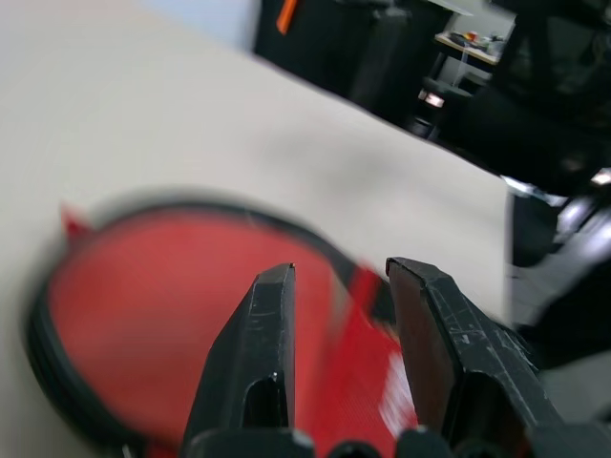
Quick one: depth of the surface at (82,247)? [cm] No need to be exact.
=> 18 centimetres
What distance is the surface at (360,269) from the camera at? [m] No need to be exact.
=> 0.24 metres
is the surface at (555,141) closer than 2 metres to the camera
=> yep
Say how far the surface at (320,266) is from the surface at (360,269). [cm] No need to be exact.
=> 3 centimetres
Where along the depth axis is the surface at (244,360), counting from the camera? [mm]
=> 62 millimetres
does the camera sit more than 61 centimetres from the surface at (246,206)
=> nope
